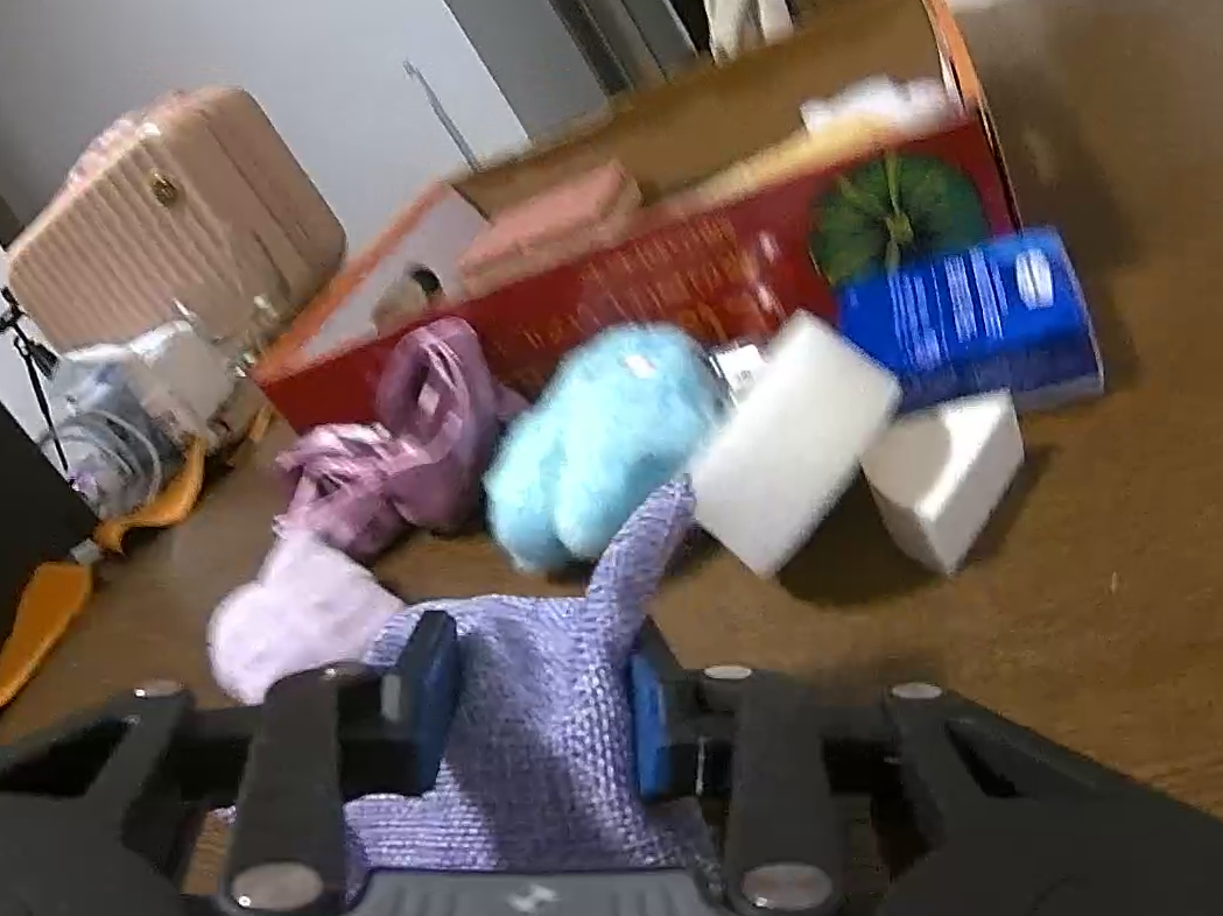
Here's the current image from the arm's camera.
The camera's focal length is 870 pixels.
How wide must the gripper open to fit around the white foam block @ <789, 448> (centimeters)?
3.1 centimeters
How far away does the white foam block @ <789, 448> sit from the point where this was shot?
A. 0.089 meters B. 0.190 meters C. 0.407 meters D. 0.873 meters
B
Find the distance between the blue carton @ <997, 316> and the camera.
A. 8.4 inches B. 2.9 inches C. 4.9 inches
A
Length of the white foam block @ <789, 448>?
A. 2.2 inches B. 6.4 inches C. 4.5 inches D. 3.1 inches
A
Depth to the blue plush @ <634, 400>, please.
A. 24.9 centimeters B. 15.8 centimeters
A
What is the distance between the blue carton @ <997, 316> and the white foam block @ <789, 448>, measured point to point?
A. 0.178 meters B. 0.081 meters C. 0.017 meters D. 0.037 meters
B
